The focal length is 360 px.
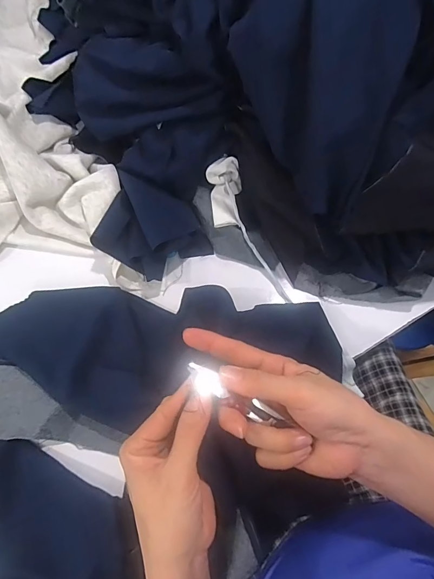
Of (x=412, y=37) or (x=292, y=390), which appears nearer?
(x=292, y=390)

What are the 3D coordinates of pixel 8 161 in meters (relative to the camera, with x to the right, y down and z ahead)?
(-0.273, -0.168, 0.469)

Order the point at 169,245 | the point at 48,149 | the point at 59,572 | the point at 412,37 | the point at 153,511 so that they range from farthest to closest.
the point at 48,149 > the point at 169,245 > the point at 59,572 > the point at 412,37 > the point at 153,511

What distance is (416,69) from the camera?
0.992ft

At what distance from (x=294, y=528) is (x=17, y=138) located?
58.6 centimetres

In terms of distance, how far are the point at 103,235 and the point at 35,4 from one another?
21.56 inches

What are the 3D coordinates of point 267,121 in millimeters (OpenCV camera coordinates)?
(52, -174, 371)

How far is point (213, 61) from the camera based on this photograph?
0.373m

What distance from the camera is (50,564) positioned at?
34.1 centimetres

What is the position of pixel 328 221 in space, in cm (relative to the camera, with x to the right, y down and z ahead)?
(13.1, -8.0, 42.1)

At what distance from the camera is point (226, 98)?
1.344ft

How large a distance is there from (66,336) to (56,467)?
0.152 m

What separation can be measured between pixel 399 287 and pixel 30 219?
49.7 cm

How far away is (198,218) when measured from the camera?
0.497 meters

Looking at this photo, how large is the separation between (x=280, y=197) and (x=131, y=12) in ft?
0.932

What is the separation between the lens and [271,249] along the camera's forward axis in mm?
490

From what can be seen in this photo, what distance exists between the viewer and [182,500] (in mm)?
227

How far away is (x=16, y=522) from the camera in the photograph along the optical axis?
0.361 meters

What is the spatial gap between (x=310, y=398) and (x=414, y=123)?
264 mm

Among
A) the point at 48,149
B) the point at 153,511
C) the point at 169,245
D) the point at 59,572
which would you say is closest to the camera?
the point at 153,511

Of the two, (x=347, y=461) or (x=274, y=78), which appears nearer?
(x=347, y=461)

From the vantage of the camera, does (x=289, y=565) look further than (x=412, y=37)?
Yes

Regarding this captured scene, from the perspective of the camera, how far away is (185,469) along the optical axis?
234 mm
